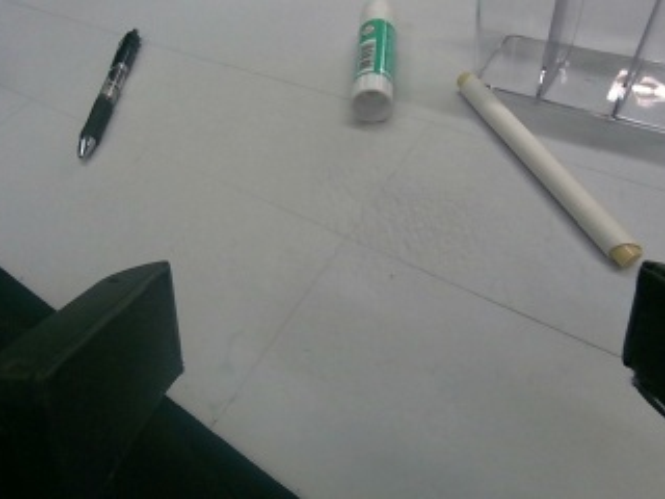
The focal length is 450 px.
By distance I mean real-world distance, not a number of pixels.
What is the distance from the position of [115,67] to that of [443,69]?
249 millimetres

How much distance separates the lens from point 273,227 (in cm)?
24.8

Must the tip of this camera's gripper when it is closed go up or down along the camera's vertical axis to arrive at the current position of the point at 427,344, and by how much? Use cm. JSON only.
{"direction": "down", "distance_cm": 3.5}

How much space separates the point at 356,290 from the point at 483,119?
130 millimetres

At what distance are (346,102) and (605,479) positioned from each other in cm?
24.1

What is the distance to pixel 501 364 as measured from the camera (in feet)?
0.603

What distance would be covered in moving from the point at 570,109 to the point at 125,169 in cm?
27.7

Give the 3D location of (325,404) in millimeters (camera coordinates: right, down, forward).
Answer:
(-3, 65, 191)

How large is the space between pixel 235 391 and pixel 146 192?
146 mm

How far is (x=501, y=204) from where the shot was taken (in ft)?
0.740

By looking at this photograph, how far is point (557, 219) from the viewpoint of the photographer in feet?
0.703

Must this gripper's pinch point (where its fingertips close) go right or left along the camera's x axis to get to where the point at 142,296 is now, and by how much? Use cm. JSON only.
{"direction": "left", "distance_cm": 4.7}

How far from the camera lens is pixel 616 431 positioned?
0.162m

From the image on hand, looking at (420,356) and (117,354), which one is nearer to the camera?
(117,354)

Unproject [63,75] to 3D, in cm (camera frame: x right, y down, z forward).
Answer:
(-22.1, -14.3, 38.2)

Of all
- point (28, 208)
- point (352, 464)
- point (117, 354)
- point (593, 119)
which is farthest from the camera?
point (28, 208)

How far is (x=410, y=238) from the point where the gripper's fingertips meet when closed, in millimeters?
118

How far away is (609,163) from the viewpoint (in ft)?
0.743

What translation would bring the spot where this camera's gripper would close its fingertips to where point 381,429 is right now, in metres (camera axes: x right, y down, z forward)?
(0.004, 0.066, 0.069)

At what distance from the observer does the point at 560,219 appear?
0.214 m

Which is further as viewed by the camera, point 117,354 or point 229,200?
point 229,200

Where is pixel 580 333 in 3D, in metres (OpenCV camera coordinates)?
(0.104, 0.035, 0.183)

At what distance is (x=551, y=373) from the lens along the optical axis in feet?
0.582

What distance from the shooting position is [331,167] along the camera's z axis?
264 millimetres

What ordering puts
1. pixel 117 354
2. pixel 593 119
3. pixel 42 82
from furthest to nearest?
pixel 42 82 > pixel 593 119 > pixel 117 354

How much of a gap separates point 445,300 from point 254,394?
0.095 metres

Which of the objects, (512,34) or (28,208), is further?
(28,208)
